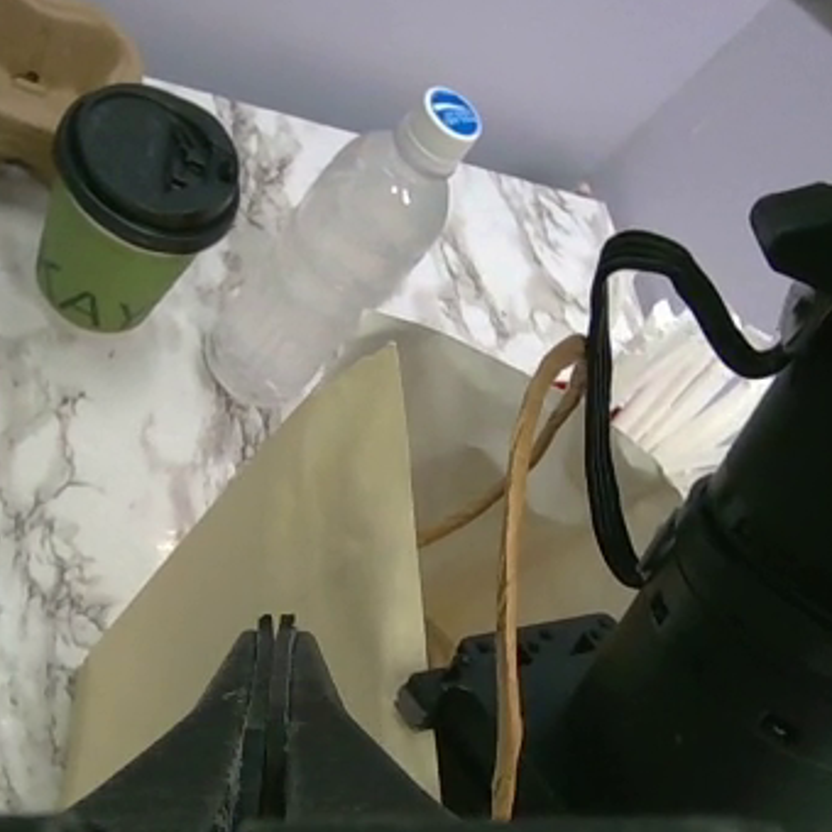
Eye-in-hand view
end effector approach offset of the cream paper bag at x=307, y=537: 3.0 in
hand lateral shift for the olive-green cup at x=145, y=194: Left 2.7 in
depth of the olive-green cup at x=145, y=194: 17.0 in
